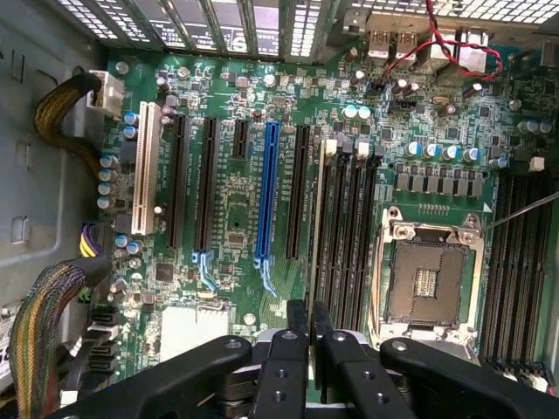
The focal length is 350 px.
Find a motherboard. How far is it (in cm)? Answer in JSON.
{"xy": [263, 185], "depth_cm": 22.2}
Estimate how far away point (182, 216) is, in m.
0.231
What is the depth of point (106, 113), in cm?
21.7
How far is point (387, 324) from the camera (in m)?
0.238
